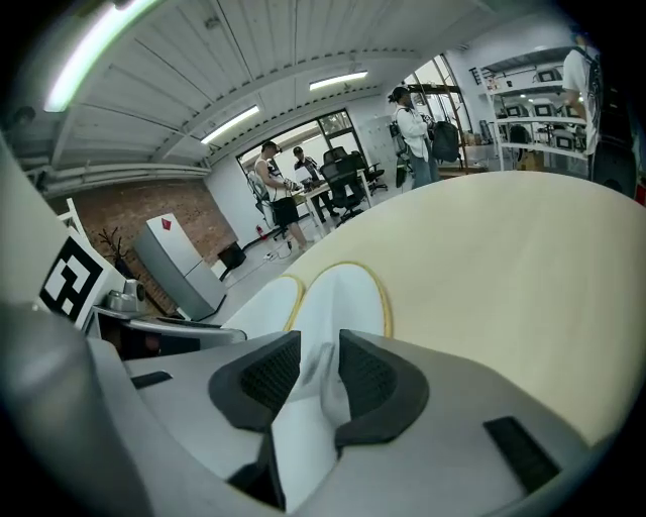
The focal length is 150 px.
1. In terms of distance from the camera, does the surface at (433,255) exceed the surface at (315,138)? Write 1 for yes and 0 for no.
0
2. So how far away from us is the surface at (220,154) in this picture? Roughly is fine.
The depth is 3.3 m.
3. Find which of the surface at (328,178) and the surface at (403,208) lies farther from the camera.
Farther: the surface at (328,178)
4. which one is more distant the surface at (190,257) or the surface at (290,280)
The surface at (190,257) is the farther one.
